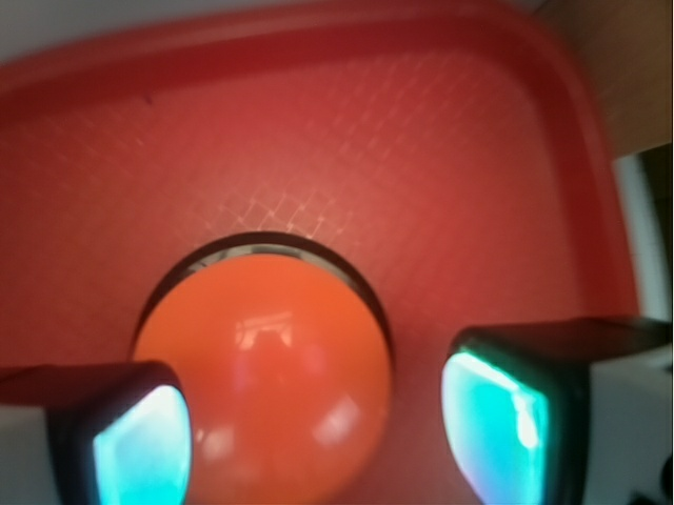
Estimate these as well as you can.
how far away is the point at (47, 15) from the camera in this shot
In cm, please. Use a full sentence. The distance between the lens and the point at (47, 15) is 11.1 cm.
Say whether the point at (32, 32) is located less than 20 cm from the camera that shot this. Yes.
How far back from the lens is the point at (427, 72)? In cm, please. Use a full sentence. Measured from the camera, the point at (427, 72) is 13.9 cm away.
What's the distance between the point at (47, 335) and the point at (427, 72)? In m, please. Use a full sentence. distance from the point at (47, 335) to the point at (427, 72) is roughly 0.176 m
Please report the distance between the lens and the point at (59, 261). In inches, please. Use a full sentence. The depth of the point at (59, 261) is 4.7 in.
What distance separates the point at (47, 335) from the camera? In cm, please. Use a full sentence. The distance from the camera to the point at (47, 335) is 11.6 cm.
